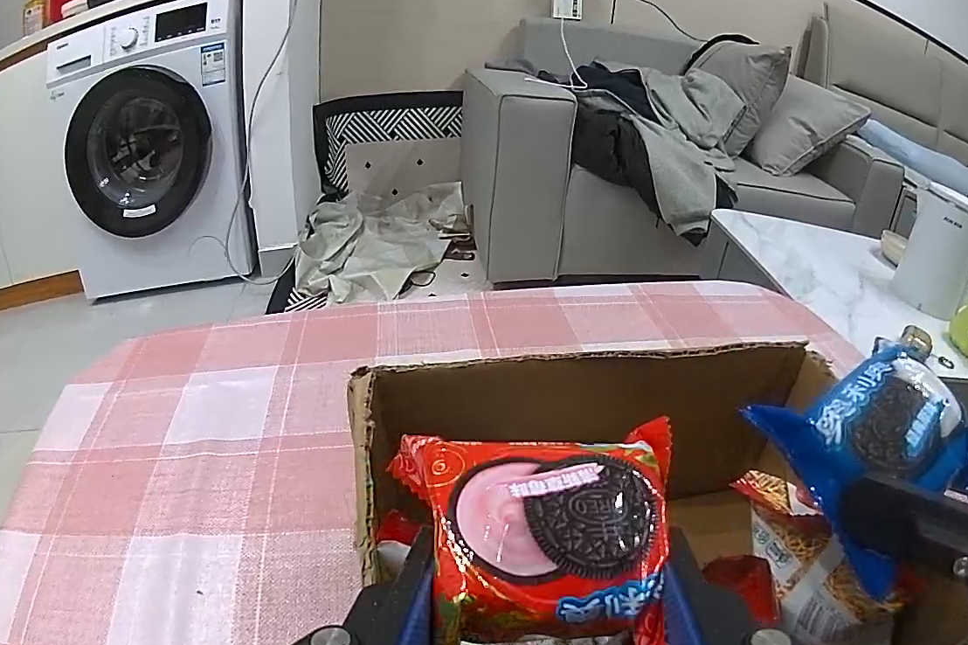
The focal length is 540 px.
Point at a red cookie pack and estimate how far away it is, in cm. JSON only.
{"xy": [549, 536], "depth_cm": 11.0}
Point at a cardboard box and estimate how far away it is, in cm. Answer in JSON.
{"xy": [577, 398], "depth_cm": 25.6}
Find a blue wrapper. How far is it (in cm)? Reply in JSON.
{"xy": [888, 417], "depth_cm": 15.9}
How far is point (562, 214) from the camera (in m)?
1.588
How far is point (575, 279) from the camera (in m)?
1.754
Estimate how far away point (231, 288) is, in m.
1.609
